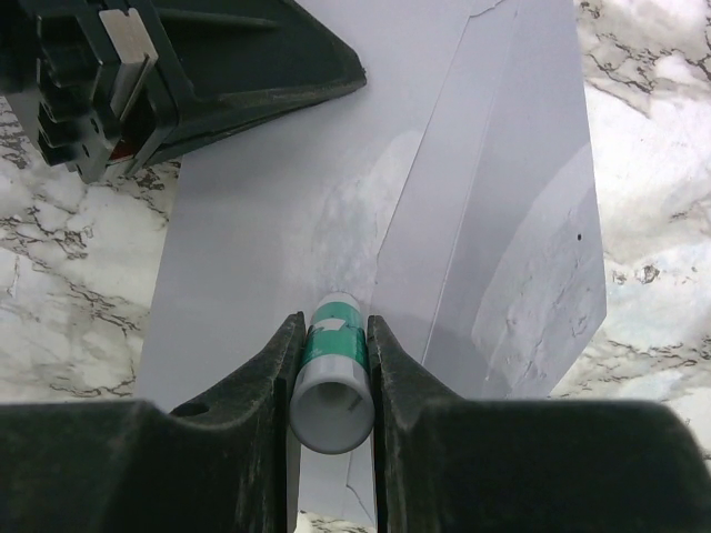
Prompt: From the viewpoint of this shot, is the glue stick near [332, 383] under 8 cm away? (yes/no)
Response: no

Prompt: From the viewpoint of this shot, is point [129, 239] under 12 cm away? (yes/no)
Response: no

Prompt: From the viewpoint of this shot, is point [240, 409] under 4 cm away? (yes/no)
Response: no

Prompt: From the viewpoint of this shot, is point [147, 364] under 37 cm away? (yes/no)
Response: yes

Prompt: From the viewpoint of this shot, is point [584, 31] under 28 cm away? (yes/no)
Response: yes

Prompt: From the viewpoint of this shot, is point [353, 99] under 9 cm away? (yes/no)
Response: no

